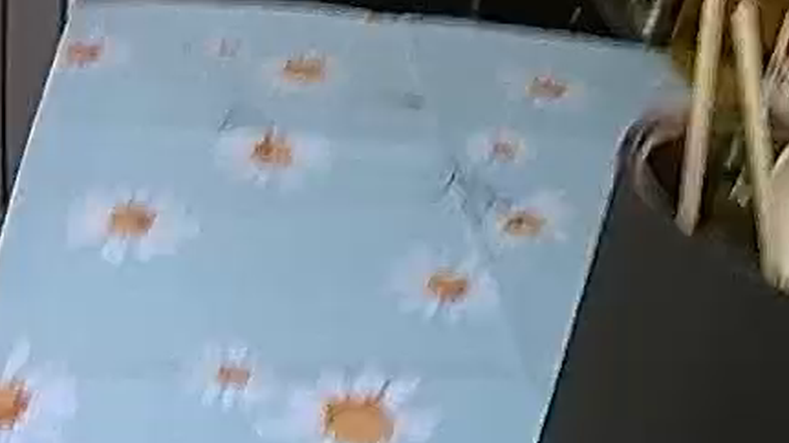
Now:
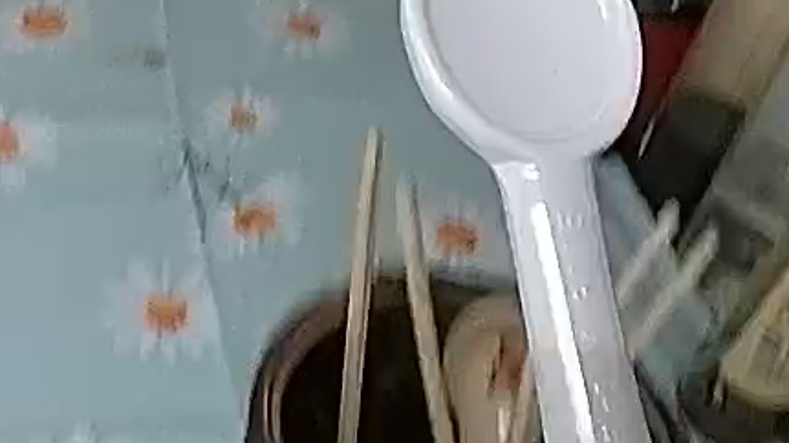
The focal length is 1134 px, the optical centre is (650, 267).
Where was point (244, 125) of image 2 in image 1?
[505, 154]
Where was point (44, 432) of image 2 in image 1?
[334, 366]
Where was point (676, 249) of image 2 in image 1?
out of view
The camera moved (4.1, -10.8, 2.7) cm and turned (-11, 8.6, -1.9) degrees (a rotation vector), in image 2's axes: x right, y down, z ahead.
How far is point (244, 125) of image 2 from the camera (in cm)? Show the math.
Same point in image 1: (505, 154)
Lens distortion: too large to triangulate
Estimated depth ≈ 55.0 cm
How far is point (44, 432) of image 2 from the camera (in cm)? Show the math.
Same point in image 1: (334, 366)
Lens distortion: too large to triangulate
Estimated depth ≈ 37.9 cm
